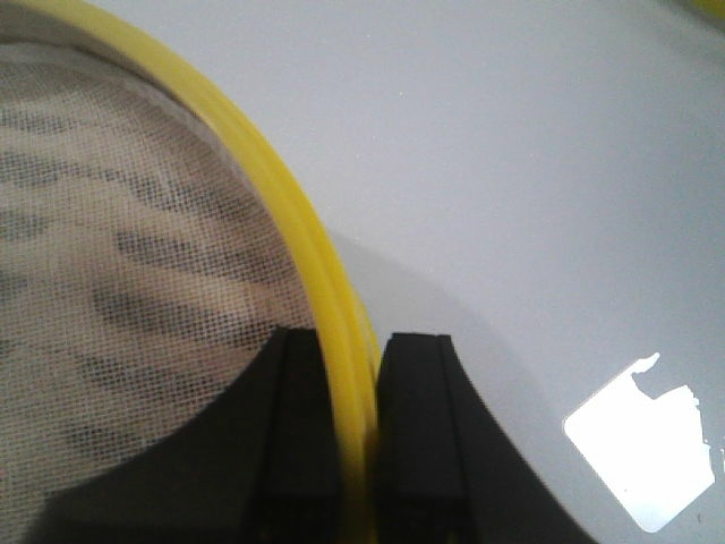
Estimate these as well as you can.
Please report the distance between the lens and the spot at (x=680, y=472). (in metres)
It's about 0.204 m away.
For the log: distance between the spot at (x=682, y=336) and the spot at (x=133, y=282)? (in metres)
It comes to 0.196 m.
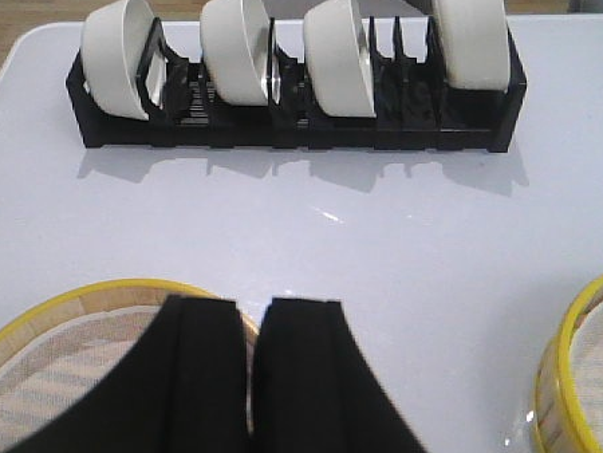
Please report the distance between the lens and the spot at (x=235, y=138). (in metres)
It's about 0.620 m away.
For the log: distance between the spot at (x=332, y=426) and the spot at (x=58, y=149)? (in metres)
It comes to 0.602 m.
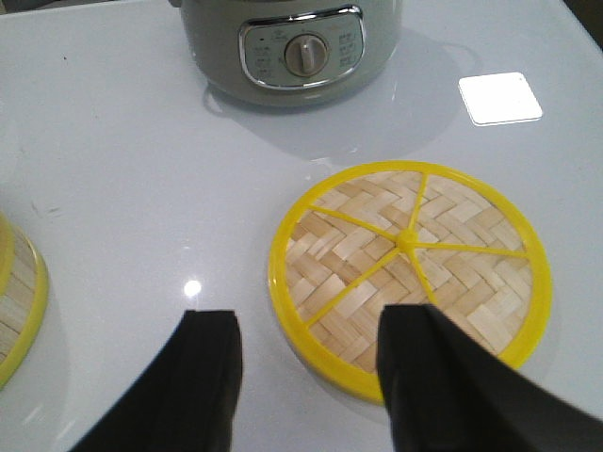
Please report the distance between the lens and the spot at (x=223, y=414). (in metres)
It's about 0.085 m away.
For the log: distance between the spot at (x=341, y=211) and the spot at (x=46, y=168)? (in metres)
It comes to 0.326 m.
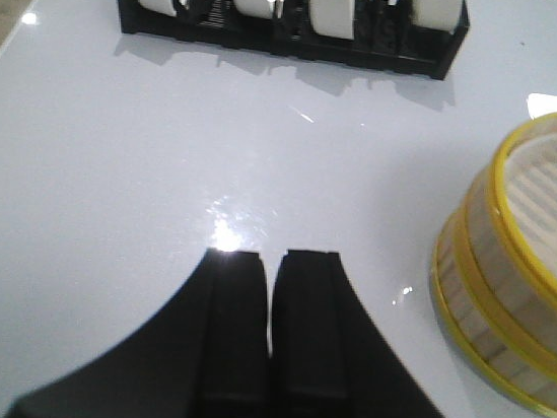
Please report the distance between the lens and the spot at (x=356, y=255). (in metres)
It's about 0.459 m away.
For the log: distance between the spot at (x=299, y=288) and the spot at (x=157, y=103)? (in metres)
It comes to 0.478 m.
